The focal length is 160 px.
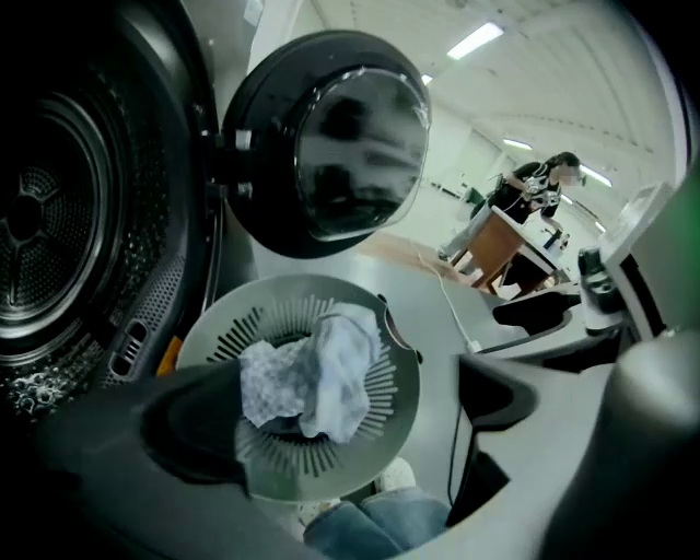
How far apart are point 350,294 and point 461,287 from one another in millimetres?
895

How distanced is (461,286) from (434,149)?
555.7cm

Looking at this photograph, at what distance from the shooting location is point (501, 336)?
73.2 cm

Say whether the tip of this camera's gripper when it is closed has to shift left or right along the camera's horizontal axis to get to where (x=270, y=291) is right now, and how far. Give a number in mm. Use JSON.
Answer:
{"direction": "left", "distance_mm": 161}

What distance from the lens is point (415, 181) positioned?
0.36 meters

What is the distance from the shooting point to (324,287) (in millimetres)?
318

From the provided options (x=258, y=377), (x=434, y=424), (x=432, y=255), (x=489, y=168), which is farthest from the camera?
(x=489, y=168)

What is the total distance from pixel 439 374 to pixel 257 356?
580mm

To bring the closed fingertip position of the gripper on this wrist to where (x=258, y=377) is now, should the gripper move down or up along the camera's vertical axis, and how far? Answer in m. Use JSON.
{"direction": "down", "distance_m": 0.136}

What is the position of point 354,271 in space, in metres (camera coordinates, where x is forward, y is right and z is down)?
(0.742, 0.002, -0.035)

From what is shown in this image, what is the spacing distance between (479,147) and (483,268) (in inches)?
234.93

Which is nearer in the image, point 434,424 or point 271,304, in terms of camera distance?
point 271,304

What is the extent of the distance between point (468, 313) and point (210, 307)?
1016 millimetres

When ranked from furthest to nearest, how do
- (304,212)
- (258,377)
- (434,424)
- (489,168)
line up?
(489,168) > (434,424) > (258,377) > (304,212)

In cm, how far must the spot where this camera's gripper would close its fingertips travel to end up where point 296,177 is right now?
20.6

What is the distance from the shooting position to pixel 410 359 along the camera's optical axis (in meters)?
0.25

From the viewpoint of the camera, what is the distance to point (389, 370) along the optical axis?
295mm

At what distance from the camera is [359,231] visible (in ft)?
1.09

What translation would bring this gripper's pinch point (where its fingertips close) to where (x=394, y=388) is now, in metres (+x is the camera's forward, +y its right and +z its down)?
(0.155, 0.065, 0.147)

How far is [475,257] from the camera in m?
1.03

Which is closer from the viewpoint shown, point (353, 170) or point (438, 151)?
point (353, 170)

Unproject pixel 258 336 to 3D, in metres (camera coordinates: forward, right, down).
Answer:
(0.342, -0.223, 0.133)

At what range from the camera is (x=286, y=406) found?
0.847ft

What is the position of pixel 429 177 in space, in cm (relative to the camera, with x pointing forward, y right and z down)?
(471.1, 248.7, -339.0)

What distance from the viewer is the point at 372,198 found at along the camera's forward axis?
0.999 ft

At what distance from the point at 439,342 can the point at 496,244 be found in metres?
0.78
